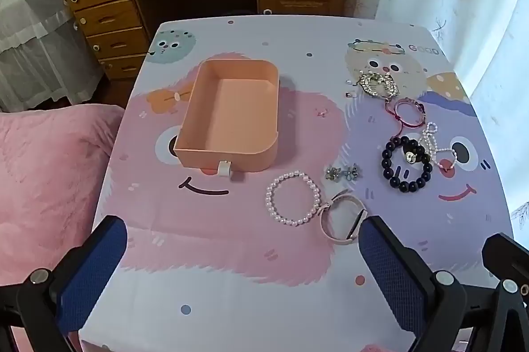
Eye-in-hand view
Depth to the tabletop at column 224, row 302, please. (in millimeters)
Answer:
285
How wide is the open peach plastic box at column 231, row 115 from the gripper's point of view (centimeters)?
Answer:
14.1
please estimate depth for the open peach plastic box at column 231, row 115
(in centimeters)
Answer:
42.8
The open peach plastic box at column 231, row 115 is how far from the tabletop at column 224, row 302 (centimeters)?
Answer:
27.2
